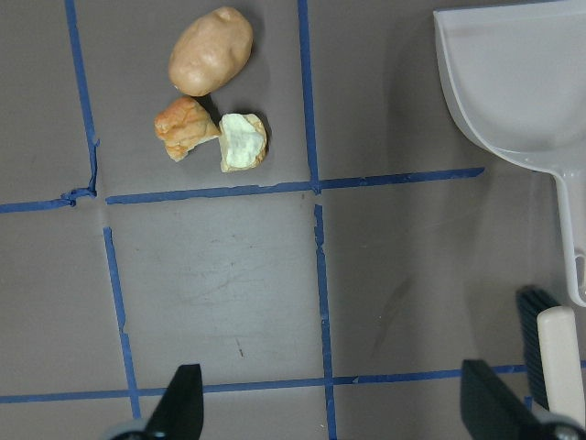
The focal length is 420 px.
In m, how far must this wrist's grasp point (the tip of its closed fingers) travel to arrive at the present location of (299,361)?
0.36

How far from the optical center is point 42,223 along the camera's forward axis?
18.87 inches

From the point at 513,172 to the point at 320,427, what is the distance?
375 millimetres

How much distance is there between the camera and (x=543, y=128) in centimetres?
44.9

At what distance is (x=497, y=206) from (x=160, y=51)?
15.64 inches

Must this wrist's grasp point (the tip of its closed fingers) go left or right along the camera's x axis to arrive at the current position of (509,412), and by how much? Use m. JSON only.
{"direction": "right", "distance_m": 0.045}

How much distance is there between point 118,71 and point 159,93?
0.156 ft

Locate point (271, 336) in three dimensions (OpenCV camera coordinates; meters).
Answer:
(-0.028, 0.136, 0.502)

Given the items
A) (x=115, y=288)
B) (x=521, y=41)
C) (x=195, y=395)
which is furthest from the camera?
(x=115, y=288)

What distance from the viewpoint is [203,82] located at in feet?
1.30

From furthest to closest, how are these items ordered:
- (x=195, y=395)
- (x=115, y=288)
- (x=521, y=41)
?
(x=115, y=288)
(x=521, y=41)
(x=195, y=395)

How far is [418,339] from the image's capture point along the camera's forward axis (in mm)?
500

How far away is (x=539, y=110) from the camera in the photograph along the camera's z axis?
0.45 m

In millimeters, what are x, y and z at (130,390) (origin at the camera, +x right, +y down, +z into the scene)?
(-202, 206, 519)

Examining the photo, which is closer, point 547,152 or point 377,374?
point 547,152

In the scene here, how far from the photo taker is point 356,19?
1.416ft

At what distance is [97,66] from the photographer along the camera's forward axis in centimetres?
44.5

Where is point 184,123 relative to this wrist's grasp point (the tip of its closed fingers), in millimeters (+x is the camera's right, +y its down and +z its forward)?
(-122, -154, 258)

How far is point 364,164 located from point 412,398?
0.29 meters

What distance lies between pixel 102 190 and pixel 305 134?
0.23 metres

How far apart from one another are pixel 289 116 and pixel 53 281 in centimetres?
33.2

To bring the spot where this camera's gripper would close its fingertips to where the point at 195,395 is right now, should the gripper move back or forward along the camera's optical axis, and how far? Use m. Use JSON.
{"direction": "back", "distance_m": 0.024}

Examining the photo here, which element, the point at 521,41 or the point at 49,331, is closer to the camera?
the point at 521,41

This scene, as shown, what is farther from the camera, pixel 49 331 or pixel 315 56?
pixel 49 331

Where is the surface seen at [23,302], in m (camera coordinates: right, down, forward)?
(-0.320, 0.096, 0.498)

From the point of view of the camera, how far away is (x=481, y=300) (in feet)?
1.60

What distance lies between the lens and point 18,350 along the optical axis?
510 mm
